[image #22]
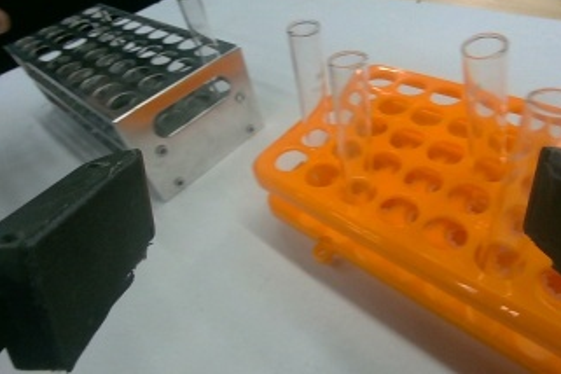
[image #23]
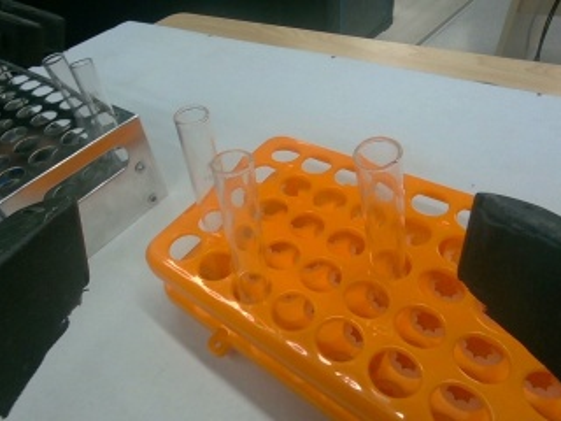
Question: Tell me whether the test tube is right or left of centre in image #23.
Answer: right

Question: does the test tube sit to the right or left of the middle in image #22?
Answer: right

